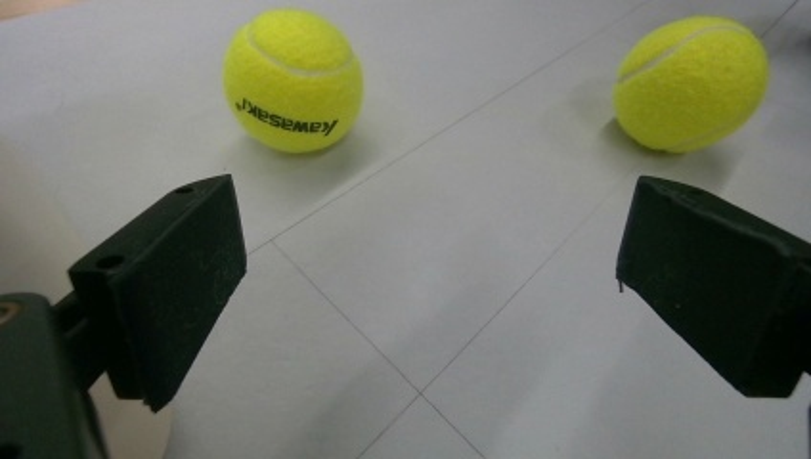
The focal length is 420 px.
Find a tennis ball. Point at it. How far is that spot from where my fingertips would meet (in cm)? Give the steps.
Where the fingertips would meet: pixel (423, 211), depth ≈ 10.8 cm
Tennis ball: pixel (693, 69), depth ≈ 19.1 cm
Forward = object depth - fingertip depth = 19.1 - 10.8 = 8.3 cm
Right of the fingertips ≈ 12.9 cm
Down from the fingertips ≈ -7.0 cm
Total distance = sqrt(forward^2 + right^2 + down^2) = sqrt(8.3^2 + 12.9^2 + (-7.0)^2) = 16.9 cm
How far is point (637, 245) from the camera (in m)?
0.087
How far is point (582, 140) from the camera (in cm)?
23.9
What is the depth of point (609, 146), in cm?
23.7
